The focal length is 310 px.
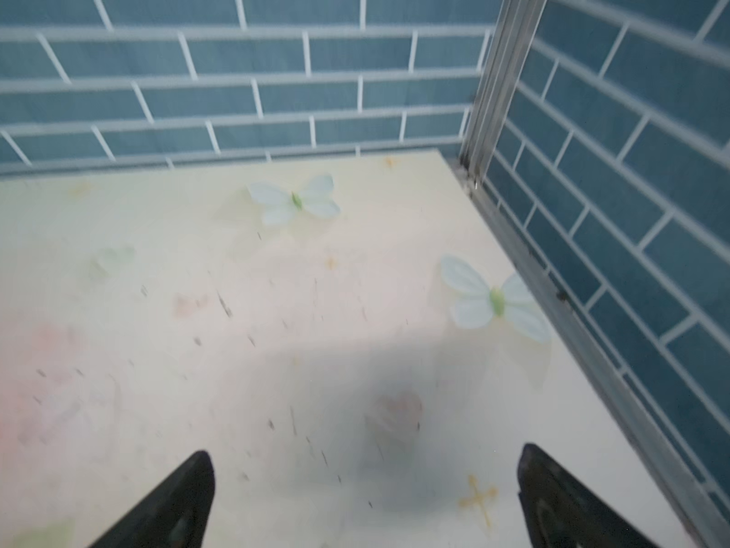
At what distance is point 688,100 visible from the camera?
0.754 feet

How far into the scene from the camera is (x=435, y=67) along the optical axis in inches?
15.43

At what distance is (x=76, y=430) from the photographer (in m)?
0.20

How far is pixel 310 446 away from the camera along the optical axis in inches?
7.78

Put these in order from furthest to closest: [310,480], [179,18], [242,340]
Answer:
[179,18], [242,340], [310,480]

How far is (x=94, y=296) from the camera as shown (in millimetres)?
262

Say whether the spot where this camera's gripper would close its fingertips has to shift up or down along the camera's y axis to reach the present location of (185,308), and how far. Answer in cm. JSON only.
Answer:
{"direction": "up", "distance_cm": 2.6}

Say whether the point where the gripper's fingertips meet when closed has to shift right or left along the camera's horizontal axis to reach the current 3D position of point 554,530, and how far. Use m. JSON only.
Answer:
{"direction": "right", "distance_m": 0.050}

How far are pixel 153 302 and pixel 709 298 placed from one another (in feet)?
1.42

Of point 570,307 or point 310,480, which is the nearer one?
point 310,480

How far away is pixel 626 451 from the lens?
207 mm

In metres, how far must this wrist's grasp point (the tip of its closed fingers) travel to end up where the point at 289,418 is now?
0.13

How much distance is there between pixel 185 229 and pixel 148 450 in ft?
0.67

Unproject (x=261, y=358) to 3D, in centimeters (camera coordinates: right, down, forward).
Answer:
(-8.0, 6.1, 23.4)

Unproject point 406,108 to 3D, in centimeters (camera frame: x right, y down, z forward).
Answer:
(5.4, -20.3, 41.7)

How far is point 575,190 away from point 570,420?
22.1 cm

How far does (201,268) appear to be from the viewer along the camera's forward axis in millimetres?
288

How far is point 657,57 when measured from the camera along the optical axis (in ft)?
0.81

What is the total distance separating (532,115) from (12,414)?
1.752 ft

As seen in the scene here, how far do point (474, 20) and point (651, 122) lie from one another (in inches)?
8.69

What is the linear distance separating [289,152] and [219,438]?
0.34 meters

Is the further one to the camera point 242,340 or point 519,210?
point 519,210

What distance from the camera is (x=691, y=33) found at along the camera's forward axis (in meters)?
0.22

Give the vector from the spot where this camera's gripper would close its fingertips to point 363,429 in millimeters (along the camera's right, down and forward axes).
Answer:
(1, 45, 114)

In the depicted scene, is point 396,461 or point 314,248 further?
point 314,248

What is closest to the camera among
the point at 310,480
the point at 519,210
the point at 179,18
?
the point at 310,480

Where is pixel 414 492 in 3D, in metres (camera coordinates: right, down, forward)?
(0.030, 0.125, 0.185)
